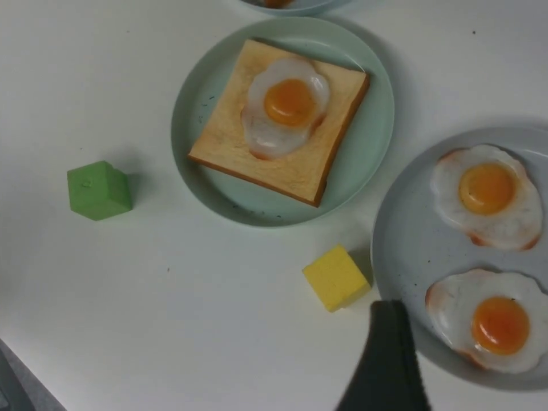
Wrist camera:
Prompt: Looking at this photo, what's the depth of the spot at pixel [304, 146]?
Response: 41.4 centimetres.

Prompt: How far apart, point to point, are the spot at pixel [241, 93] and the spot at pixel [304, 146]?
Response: 7.5 centimetres.

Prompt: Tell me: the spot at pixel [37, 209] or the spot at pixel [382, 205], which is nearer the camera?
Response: The spot at pixel [382, 205].

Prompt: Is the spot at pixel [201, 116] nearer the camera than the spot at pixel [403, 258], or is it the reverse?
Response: The spot at pixel [403, 258].

